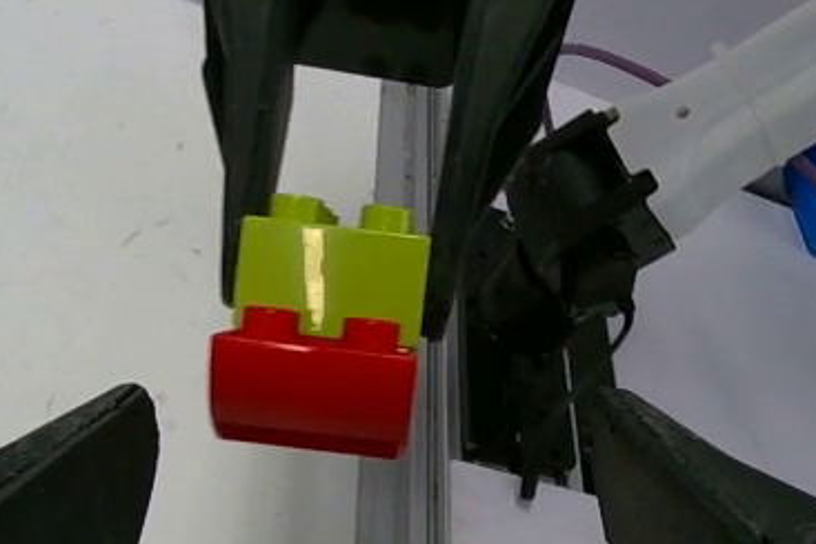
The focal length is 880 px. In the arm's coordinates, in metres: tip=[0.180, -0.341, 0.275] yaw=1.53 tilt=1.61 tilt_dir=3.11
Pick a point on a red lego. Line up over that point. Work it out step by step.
Red lego: pixel (292, 389)
Spot straight below the gripper: (370, 406)
Offset right in the image ≈ -0.015 m
Offset up in the image ≈ -0.006 m
Image right, in the arm's axes = (cos(yaw), sin(yaw)) = (cos(1.53), sin(1.53)) = (0.041, 0.999)
Image up, in the arm's axes = (-sin(yaw), cos(yaw)) = (-0.999, 0.041)
Move = offset right * image right + offset up * image up = -0.015 * (0.041, 0.999) + (-0.006) * (-0.999, 0.041) = (0.005, -0.015) m
New position = tip + move = (0.180, -0.341) + (0.005, -0.015) = (0.185, -0.356) m
Distance to move = sqrt(0.005^2 + (-0.015)^2) = 0.016 m
Lined up already (within 0.02 m)? 0.016 < 0.02, so yes
